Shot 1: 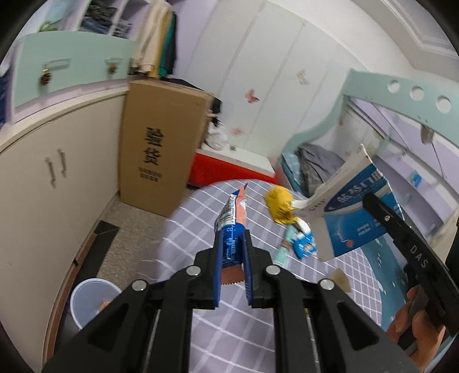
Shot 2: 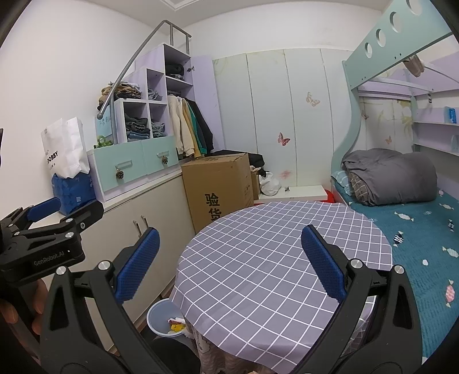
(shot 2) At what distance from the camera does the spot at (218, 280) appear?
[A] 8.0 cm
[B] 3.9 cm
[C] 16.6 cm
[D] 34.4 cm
D
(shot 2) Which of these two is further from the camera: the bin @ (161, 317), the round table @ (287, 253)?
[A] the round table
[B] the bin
B
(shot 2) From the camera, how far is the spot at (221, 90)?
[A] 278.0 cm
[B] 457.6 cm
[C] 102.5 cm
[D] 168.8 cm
D
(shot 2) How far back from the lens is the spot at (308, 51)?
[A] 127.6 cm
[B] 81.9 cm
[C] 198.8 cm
A
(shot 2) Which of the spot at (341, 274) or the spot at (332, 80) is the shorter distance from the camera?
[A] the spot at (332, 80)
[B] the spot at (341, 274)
B
